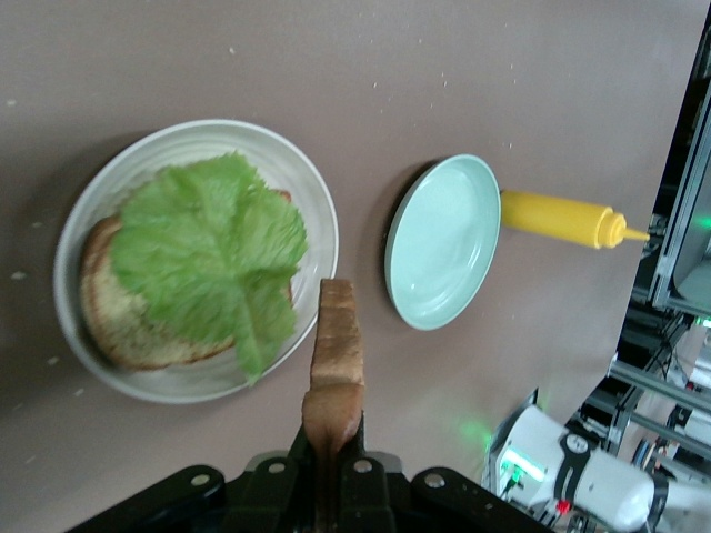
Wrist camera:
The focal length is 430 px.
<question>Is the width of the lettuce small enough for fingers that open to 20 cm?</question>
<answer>yes</answer>
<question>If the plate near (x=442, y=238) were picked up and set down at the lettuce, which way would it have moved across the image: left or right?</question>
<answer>left</answer>
